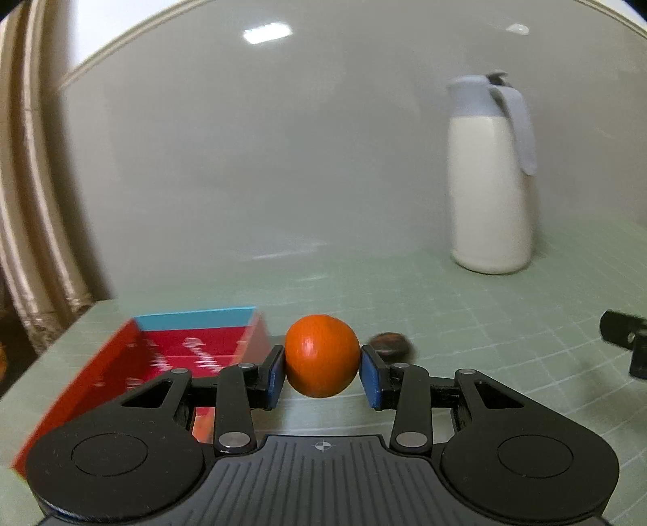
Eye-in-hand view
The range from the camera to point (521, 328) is 10 inches.
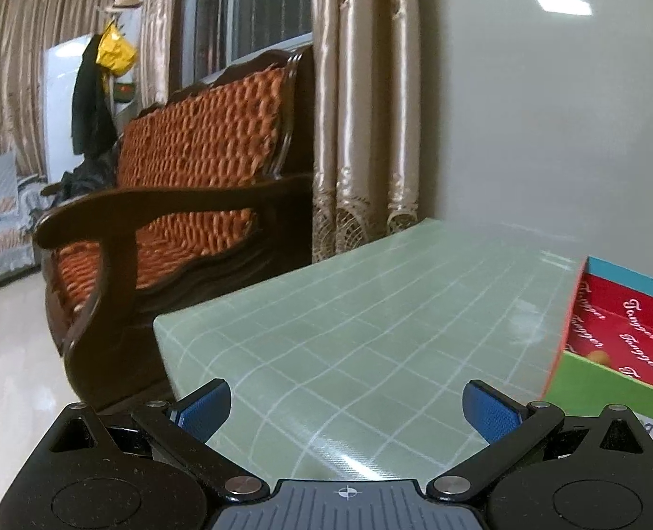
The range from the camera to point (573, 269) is 17 inches.
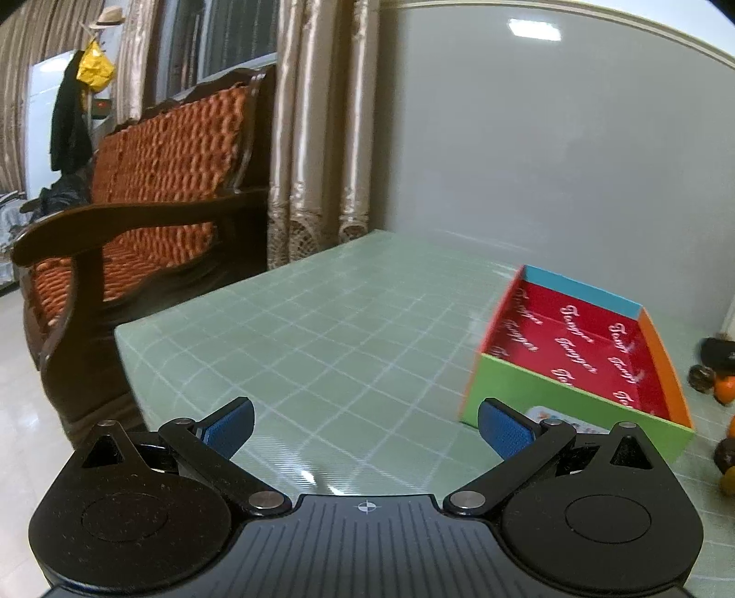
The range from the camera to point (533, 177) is 21 inches.
